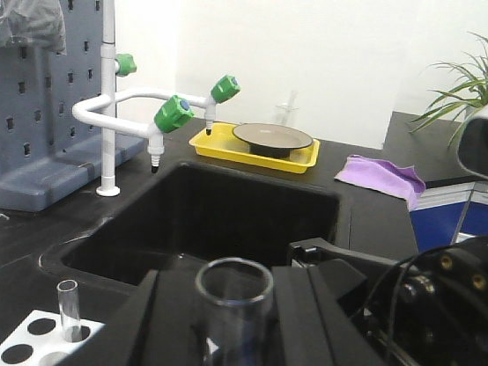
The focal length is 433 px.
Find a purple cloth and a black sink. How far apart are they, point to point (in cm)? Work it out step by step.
Purple cloth: pixel (382, 172), depth ≈ 111.6 cm
Black sink: pixel (226, 212), depth ≈ 107.2 cm
Offset across the image ≈ 41.4 cm
Depth offset = 111.6 - 107.2 = 4.4 cm
Total distance = √(offset across the image² + depth offset²) = √(41.4² + 4.4²) = 41.6 cm
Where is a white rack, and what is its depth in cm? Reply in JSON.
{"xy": [27, 348], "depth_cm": 37.2}
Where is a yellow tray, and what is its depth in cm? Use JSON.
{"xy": [239, 155], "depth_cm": 111.3}
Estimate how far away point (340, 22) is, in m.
1.247
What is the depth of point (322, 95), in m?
1.340
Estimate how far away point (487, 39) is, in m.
1.805
